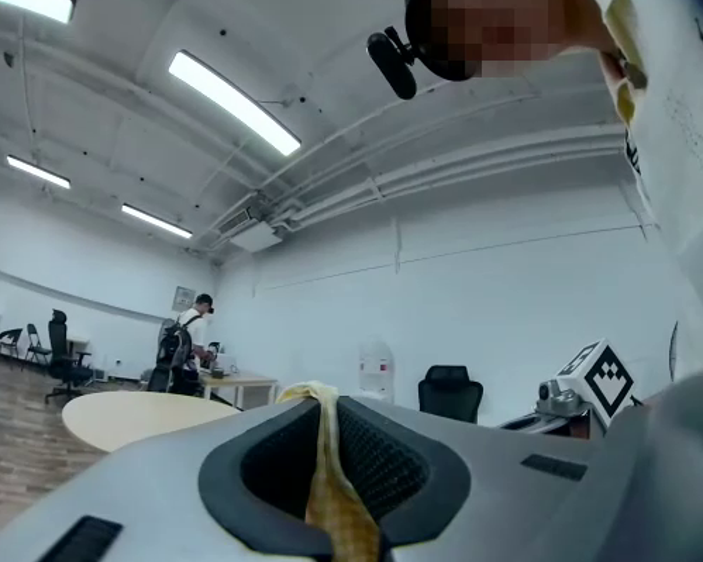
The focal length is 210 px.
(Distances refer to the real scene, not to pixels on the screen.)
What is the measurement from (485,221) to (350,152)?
2002mm

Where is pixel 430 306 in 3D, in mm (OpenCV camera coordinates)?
(812, 255, 2131)

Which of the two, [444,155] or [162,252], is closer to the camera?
[444,155]

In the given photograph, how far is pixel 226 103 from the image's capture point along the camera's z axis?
128.8 cm

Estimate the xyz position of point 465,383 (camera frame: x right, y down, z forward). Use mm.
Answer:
(965, 838, 1572)

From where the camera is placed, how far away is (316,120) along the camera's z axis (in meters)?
2.385

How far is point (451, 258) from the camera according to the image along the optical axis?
7.113ft

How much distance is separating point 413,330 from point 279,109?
10.117ft

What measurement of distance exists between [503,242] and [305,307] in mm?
2608

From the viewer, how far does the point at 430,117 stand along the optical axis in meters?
2.321

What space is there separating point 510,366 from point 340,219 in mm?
2873

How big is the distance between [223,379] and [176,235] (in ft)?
13.065

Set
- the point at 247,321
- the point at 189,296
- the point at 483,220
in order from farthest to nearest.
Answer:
the point at 189,296, the point at 247,321, the point at 483,220

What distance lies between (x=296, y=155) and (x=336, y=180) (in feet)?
2.354

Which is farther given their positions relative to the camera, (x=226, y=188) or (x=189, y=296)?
(x=189, y=296)

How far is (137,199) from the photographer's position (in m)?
2.961

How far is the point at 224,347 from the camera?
13.178ft

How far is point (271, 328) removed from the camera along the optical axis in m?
3.327

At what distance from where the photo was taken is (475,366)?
5.632 feet

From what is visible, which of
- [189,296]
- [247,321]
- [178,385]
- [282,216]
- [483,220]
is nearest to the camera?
[178,385]

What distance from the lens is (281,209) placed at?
310.6cm

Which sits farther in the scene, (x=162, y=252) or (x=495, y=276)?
(x=162, y=252)

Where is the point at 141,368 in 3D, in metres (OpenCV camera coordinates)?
(-4.771, 2.003, 3.270)
